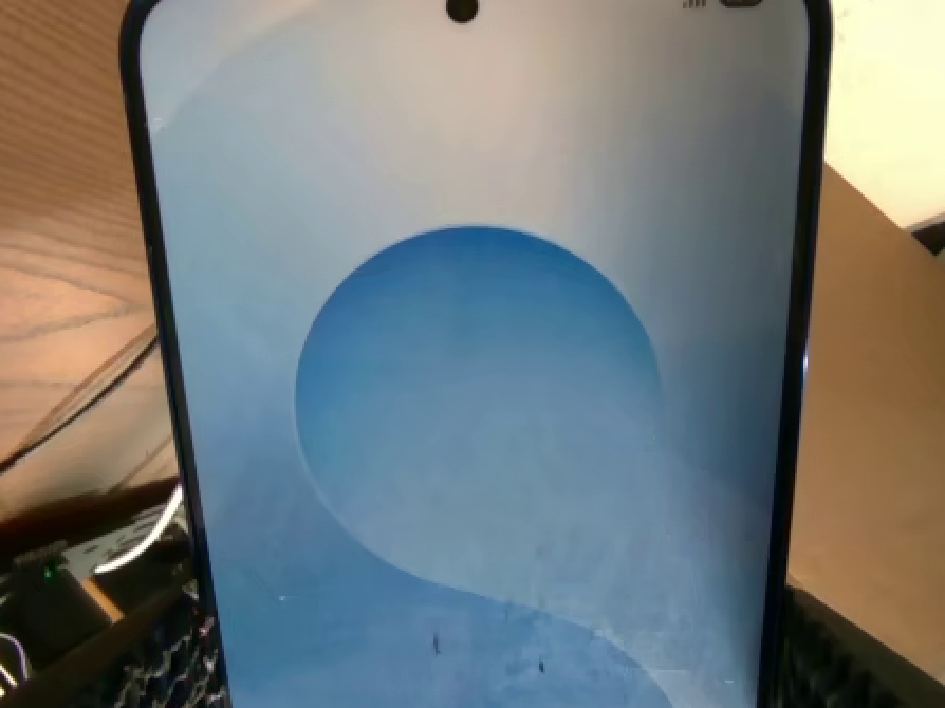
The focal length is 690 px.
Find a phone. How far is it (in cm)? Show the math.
Location: (480, 191)
Endpoints: (170, 380), (802, 380)
Apparent span = 802 - 170 = 632 px
Actual span ≈ 7.2 cm
Depth = focal length * actual span / apparent span = 690 * 7.2 / 632 = 7.9 cm
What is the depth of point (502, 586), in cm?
8.4
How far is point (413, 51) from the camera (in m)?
0.069
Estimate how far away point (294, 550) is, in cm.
8.3
